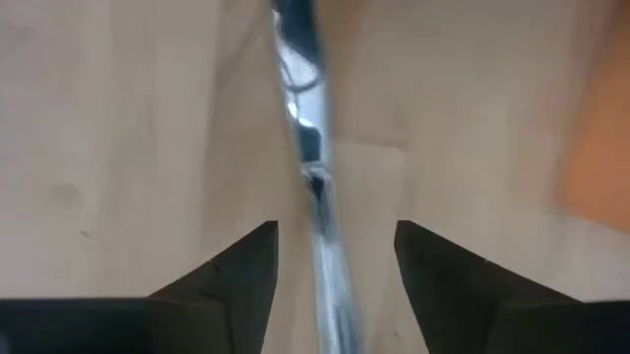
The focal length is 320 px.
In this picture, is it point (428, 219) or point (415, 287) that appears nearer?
point (415, 287)

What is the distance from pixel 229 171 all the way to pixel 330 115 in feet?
0.174

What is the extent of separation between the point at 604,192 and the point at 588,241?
0.027m

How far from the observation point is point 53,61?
13.5 centimetres

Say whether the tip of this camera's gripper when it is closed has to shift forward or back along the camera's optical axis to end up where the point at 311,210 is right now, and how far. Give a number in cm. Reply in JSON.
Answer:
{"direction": "forward", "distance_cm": 4.3}

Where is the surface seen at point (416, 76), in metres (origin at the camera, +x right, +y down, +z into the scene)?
(0.049, -0.048, 0.149)

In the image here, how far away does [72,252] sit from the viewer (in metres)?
0.144

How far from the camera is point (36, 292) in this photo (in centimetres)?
14.4

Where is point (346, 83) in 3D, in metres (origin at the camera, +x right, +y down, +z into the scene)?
(0.015, -0.044, 0.147)

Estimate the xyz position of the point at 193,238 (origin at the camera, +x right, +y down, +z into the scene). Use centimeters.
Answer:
(-5.6, 2.8, 14.8)

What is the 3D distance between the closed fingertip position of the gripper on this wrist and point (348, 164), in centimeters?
4.9

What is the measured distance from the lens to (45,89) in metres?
0.136

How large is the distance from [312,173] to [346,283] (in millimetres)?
57

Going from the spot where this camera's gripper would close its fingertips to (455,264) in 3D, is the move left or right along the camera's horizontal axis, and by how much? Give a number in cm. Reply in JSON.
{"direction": "right", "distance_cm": 2.2}

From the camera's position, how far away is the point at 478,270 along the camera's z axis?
6.9 cm

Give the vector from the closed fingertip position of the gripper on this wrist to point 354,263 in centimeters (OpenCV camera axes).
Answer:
(1.0, 2.3, 4.7)

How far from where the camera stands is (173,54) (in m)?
0.139

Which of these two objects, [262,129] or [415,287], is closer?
[415,287]

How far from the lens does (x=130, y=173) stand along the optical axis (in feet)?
0.467

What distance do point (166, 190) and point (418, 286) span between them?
0.374 ft

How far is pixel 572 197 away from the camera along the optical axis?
162mm

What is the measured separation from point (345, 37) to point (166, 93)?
0.275 ft

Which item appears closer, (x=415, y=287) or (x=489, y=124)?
(x=415, y=287)

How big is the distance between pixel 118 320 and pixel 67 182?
0.454ft

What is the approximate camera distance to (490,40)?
15.1cm
